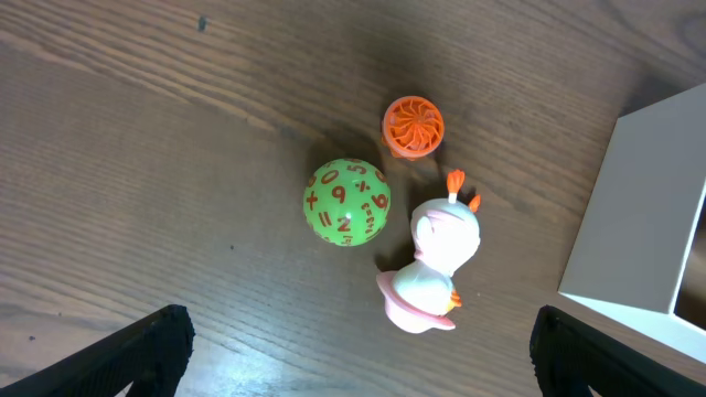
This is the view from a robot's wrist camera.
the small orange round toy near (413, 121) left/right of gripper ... right
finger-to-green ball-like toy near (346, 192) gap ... 15.2 centimetres
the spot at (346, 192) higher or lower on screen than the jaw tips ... higher
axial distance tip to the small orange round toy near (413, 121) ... 22.4 centimetres
